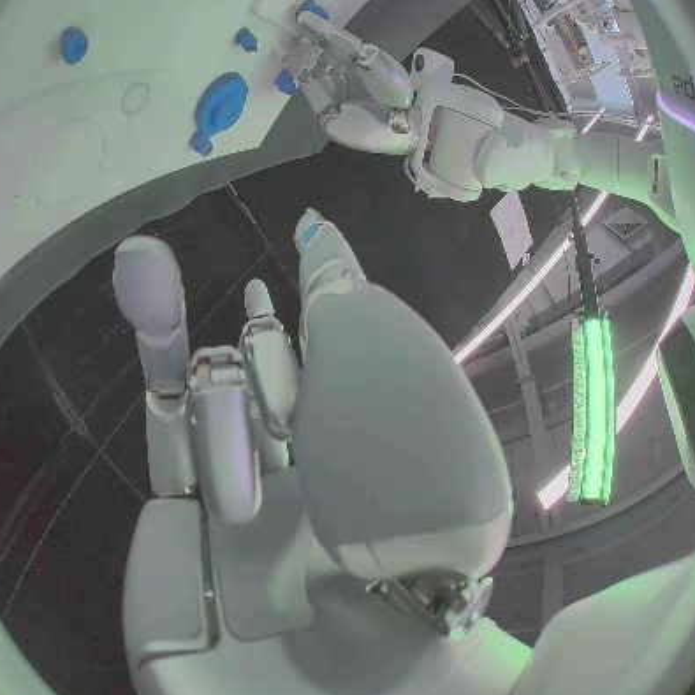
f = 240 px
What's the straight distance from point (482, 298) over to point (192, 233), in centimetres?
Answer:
About 135.0 centimetres.
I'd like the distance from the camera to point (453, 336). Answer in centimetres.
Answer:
Estimated at 119.4 centimetres.
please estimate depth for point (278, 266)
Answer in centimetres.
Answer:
It's about 97.5 centimetres away.
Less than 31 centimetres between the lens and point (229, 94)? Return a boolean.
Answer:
True
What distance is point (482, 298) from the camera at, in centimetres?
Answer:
Roughly 113.4 centimetres from the viewpoint.
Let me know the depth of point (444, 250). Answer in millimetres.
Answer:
About 1036 millimetres from the camera.
